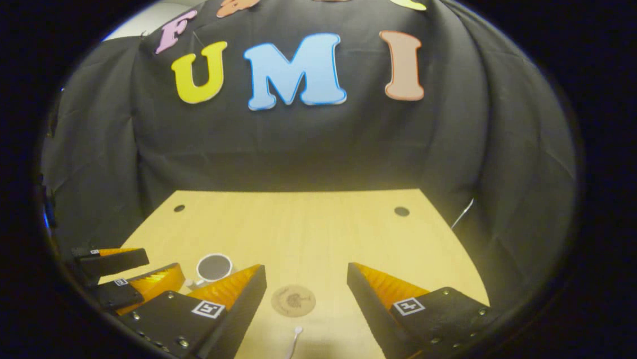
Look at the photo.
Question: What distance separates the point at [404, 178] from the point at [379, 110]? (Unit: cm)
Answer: Best guess: 27.5 cm.

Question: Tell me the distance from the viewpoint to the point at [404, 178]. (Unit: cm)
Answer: About 60.4 cm.

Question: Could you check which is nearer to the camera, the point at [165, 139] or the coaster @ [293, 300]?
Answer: Looks like the coaster @ [293, 300].

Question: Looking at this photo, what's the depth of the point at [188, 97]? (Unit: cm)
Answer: Close to 51.7 cm.

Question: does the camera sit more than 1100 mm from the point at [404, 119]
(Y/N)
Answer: N.

